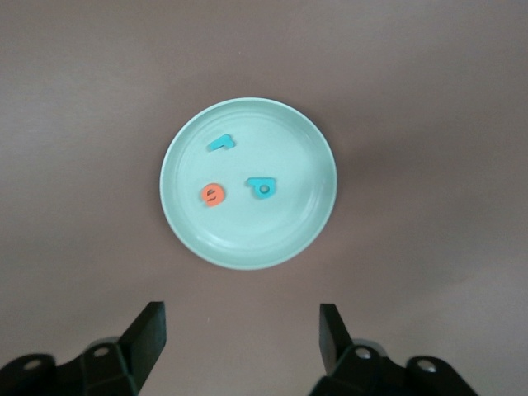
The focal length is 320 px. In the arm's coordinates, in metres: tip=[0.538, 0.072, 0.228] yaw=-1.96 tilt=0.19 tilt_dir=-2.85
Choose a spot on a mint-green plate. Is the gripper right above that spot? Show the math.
Mint-green plate: at (250, 231)
Where the gripper would land: (231, 200)
Offset right in the picture: about 0.021 m
Offset up in the picture: about -0.041 m
Picture right, in the arm's axes = (cos(yaw), sin(yaw)) = (cos(-1.96), sin(-1.96)) = (-0.379, -0.925)
Picture up, in the arm's axes = (-sin(yaw), cos(yaw)) = (0.925, -0.379)
Move = offset right * picture right + offset up * picture up = 0.021 * (-0.379, -0.925) + (-0.041) * (0.925, -0.379) = (-0.046, -0.004) m
Goal = tip + move = (0.538, 0.072) + (-0.046, -0.004) = (0.492, 0.068) m
Length of the move = sqrt((-0.046)^2 + (-0.004)^2) = 0.046 m
Lined up (within 0.02 m)? 0.046 >= 0.02, so no
